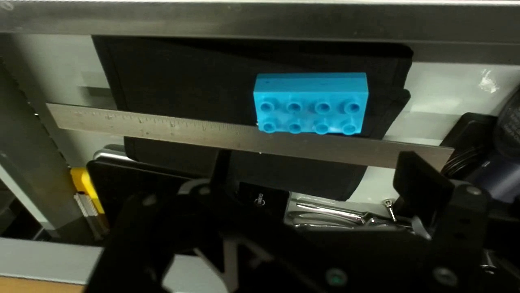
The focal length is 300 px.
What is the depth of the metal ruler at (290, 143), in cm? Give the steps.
Actual size ≈ 30.9 cm
Edges: (52, 117), (446, 160)
Size in the image = √((446 - 52)² + (160 - 117)²) = 396 px
Distance = focal length × actual size / size in the image = 300 × 30.9 / 396 = 23.4 cm
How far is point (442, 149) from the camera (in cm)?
20.7
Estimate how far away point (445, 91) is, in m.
0.221
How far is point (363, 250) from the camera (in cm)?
8.6
